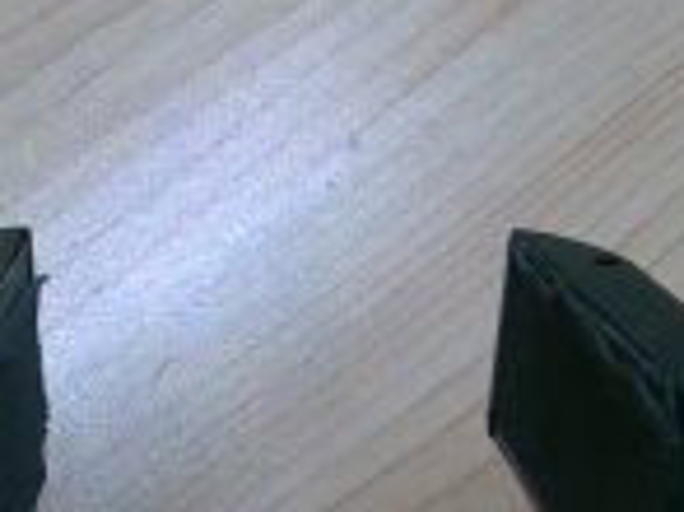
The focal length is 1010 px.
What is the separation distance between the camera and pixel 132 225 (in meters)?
0.144

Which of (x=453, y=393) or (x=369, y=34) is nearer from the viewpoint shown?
(x=453, y=393)

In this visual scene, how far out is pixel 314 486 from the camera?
0.135 meters

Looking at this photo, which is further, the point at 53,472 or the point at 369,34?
the point at 369,34

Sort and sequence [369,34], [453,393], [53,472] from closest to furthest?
1. [53,472]
2. [453,393]
3. [369,34]

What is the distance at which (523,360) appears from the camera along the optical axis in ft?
0.341

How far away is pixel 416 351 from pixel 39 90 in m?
0.068

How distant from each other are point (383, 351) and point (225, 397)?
0.081 ft

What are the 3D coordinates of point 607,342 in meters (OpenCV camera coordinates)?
(0.022, 0.007, 0.088)

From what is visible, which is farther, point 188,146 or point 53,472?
point 188,146

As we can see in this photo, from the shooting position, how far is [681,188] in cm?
17.9

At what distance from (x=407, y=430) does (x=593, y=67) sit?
0.257 feet

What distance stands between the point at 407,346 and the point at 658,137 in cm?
6.4

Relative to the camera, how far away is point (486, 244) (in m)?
0.161

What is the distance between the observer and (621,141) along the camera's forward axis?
0.179 m

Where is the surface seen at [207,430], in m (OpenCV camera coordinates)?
(-0.018, 0.024, 0.134)

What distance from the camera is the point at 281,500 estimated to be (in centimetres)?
13.3

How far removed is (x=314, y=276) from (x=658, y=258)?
0.058m

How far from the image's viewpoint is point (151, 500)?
0.127 metres

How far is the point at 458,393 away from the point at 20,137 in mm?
74

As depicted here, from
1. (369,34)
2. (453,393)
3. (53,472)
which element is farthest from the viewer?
(369,34)

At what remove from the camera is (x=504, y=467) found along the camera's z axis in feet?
0.476

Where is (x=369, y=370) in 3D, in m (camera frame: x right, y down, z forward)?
(0.004, 0.016, 0.145)
